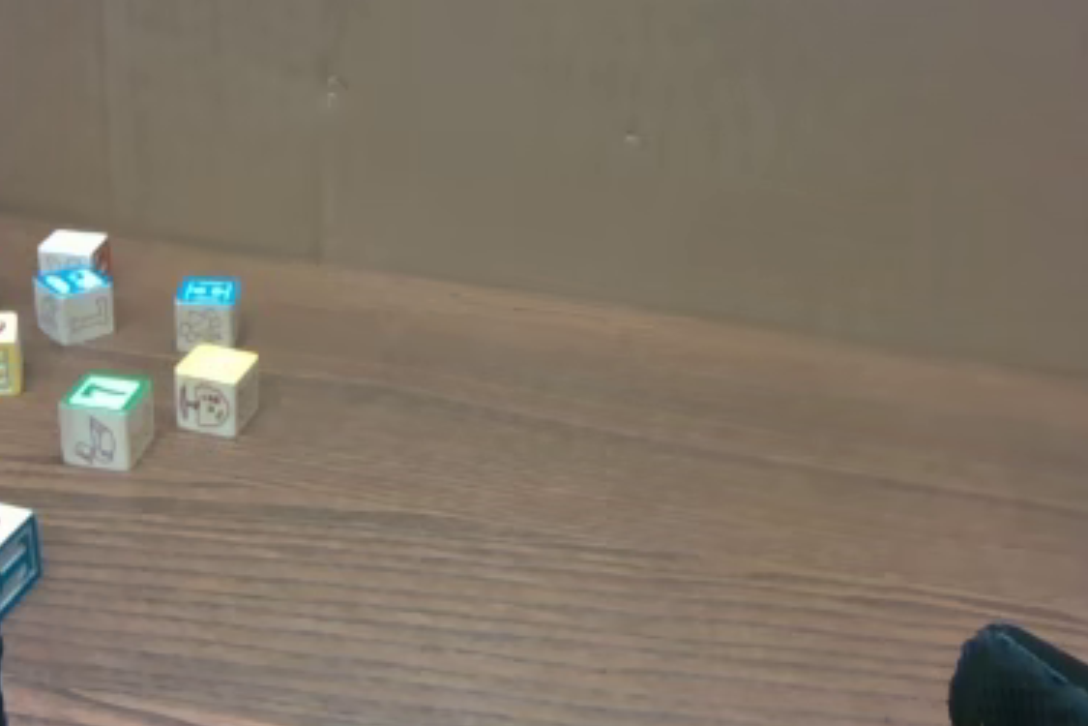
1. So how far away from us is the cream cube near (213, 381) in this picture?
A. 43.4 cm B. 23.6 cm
A
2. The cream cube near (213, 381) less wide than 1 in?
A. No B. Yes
A
